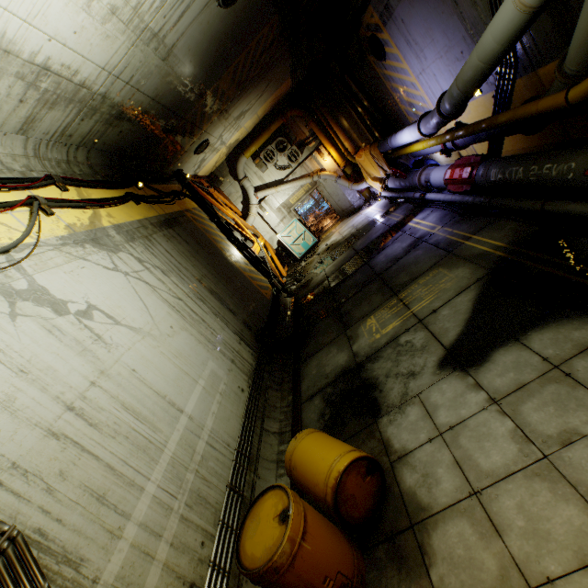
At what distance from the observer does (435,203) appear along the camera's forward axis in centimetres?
920

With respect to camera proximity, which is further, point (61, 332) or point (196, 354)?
point (196, 354)

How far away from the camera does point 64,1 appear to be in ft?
12.9

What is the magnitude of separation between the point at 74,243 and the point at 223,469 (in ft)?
14.7

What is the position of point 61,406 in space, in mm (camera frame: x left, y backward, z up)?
(2576, -3252, -1245)

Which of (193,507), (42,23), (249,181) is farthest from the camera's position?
(249,181)

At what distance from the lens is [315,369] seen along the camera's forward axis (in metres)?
6.95

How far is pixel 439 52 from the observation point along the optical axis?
7242mm

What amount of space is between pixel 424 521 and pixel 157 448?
10.7 ft

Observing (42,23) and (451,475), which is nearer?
(451,475)

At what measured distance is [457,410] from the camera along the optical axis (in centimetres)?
376

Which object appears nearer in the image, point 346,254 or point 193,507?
point 193,507

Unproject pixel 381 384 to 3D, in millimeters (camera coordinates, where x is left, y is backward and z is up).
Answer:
(-1506, -5047, -1553)

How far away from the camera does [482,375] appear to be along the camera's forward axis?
3.87 meters

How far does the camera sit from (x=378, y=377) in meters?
5.25

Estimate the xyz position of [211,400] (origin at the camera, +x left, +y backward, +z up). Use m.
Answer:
(1.46, -5.20, -1.88)

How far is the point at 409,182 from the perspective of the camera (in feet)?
37.7

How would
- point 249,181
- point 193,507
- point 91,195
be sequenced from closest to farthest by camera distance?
point 193,507 → point 91,195 → point 249,181

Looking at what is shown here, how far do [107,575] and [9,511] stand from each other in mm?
1023

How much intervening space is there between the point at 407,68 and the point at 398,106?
85.2 inches

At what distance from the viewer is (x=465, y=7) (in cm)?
580

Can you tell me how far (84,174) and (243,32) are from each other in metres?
5.48

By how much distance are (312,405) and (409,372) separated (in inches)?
84.2
